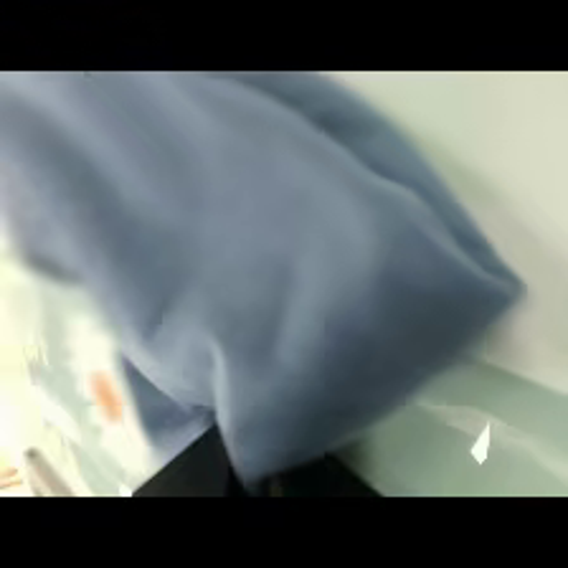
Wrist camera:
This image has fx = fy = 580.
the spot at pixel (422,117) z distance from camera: 13.7 cm.
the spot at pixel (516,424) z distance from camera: 14.5 cm.
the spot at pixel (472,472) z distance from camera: 16.1 cm.
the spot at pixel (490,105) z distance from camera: 12.3 cm.
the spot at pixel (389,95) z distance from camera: 14.2 cm.
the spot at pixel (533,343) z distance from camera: 13.4 cm.
